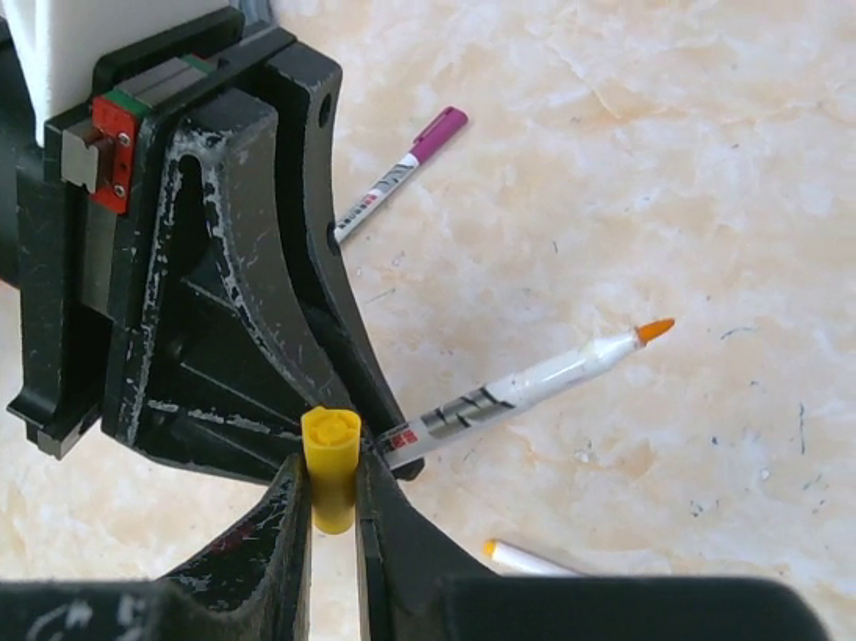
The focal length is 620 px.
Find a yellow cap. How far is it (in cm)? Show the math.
Position in the image: (332, 430)
Edge pixels: (307, 470), (356, 470)
Size in the image = 356 - 307 = 49 px
Physical size ≈ 1.0 cm
Distance from the camera = focal length × physical size / size in the image = 620 × 1.0 / 49 = 12.7 cm
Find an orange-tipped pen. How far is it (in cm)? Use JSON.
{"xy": [656, 329], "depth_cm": 12.8}
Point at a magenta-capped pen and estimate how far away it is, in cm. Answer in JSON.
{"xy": [451, 121], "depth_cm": 37.5}
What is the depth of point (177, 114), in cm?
10.1
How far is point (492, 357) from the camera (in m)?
0.343
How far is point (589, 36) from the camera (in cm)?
37.6
